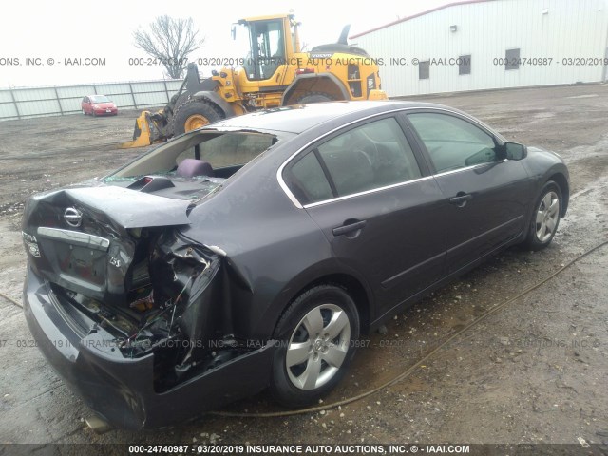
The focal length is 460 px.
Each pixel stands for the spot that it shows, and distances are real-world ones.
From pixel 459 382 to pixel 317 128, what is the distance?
1.69m

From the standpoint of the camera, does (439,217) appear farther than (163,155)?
No

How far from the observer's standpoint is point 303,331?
8.03 feet

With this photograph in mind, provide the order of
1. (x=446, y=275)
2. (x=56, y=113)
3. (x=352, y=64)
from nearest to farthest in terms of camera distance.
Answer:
(x=446, y=275)
(x=352, y=64)
(x=56, y=113)

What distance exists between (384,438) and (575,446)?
89 centimetres

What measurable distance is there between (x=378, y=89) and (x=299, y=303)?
1086 cm

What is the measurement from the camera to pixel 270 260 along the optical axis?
7.22 feet

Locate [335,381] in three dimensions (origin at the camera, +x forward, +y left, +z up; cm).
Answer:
(265, -18, -88)

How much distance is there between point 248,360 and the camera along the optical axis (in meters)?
2.19

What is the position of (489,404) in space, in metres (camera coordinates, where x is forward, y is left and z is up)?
(2.48, -1.00, -0.95)

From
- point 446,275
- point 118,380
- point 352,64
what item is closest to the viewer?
point 118,380

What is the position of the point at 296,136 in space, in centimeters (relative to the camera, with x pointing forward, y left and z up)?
(267, 4, 53)

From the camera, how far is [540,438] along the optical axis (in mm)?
2236

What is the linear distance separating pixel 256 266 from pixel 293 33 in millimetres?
10228

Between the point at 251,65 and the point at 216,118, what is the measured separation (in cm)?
182

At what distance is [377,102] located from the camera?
10.7 feet

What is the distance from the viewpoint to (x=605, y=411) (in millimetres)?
2363

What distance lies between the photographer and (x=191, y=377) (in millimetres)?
2072

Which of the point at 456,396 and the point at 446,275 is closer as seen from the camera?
the point at 456,396

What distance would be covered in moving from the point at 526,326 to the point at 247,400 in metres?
1.95

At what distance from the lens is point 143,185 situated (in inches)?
106

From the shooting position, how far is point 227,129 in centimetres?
321
